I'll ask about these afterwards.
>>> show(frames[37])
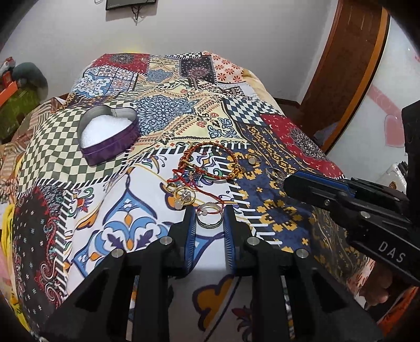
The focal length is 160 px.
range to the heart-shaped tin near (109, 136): 18.9 cm.
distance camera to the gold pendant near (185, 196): 14.3 cm.
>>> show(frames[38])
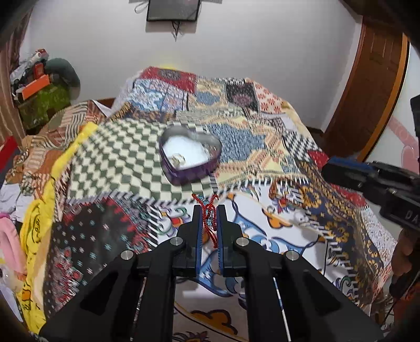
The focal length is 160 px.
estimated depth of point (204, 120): 37.9 cm.
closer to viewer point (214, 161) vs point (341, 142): Point (214, 161).
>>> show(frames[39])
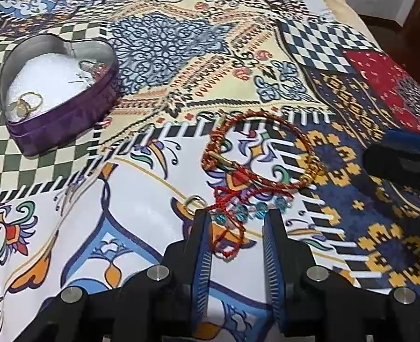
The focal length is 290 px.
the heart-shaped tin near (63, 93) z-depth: 18.4 cm.
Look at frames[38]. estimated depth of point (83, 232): 13.7 cm.
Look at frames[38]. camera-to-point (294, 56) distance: 116.8 cm.
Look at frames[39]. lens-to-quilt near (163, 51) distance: 25.0 cm.
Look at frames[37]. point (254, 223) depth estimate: 12.4 cm.
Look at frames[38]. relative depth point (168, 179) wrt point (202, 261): 9.9 cm.
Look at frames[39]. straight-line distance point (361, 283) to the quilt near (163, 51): 24.2 cm.
